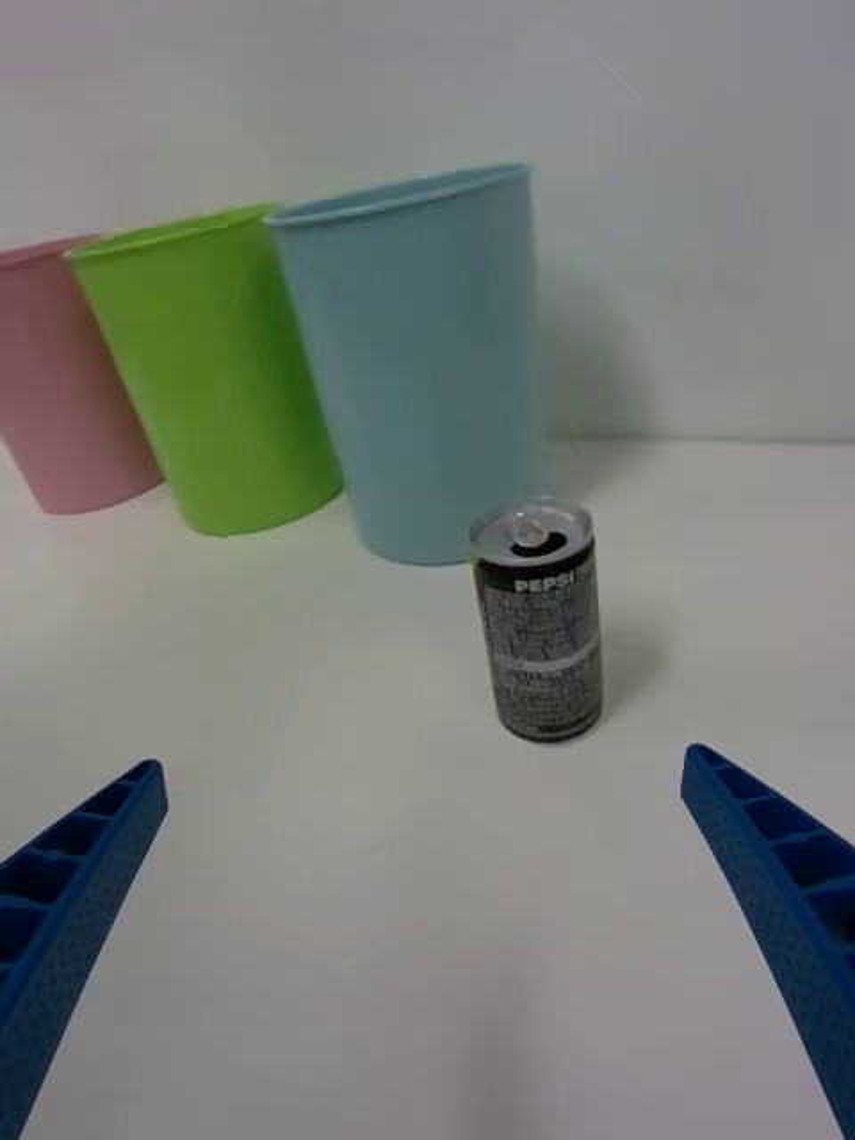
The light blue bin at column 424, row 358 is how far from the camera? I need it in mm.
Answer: 396mm
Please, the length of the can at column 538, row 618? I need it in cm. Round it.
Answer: 11cm
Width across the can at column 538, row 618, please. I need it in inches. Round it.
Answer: 2in
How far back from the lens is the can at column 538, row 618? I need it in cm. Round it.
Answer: 28cm
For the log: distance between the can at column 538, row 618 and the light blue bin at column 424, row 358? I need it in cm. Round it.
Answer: 18cm
